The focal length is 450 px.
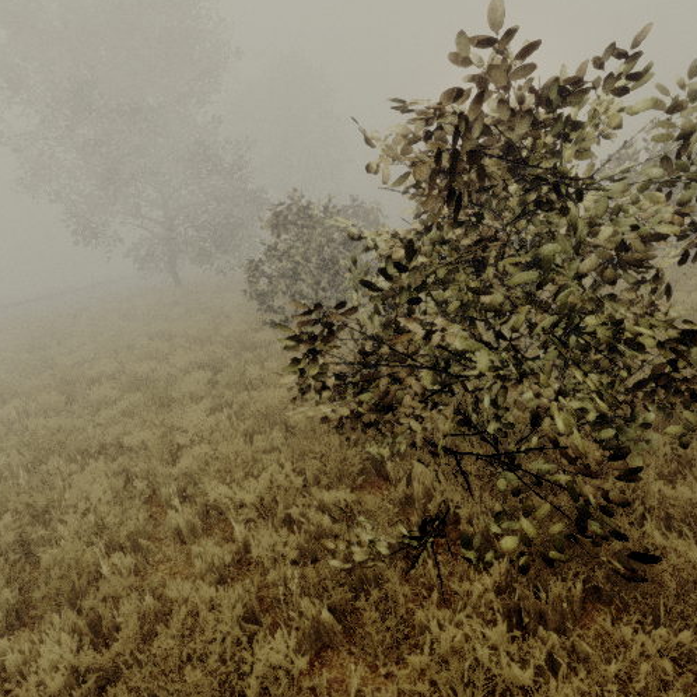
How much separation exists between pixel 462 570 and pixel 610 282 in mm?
2631

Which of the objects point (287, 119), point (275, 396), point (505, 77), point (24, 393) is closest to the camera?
point (505, 77)

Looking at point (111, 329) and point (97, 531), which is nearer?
point (97, 531)

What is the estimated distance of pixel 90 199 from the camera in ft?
80.4

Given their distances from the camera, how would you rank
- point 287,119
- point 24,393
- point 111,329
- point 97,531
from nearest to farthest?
point 97,531
point 24,393
point 111,329
point 287,119

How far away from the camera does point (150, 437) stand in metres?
6.11

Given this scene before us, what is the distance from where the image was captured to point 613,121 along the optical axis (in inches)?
97.7

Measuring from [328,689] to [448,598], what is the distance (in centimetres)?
110

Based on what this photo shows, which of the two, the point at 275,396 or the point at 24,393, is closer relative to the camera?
the point at 275,396

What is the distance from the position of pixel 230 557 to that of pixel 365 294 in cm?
280

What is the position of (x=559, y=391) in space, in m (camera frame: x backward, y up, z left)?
(-2.74, -0.25, -1.27)

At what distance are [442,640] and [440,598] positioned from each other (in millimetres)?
1042

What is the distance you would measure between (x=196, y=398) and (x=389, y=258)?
599 centimetres

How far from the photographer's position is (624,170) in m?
2.75

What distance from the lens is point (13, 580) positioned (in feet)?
14.3

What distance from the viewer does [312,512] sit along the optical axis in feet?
14.3

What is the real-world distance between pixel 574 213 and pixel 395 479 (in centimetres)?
358

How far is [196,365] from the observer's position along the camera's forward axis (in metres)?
9.88

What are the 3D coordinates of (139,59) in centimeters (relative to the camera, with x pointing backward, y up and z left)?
(-2134, 1449, 1049)

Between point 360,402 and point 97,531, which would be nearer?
point 360,402

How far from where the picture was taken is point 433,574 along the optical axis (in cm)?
369

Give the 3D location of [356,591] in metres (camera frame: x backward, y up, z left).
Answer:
(-3.78, -1.96, -0.06)
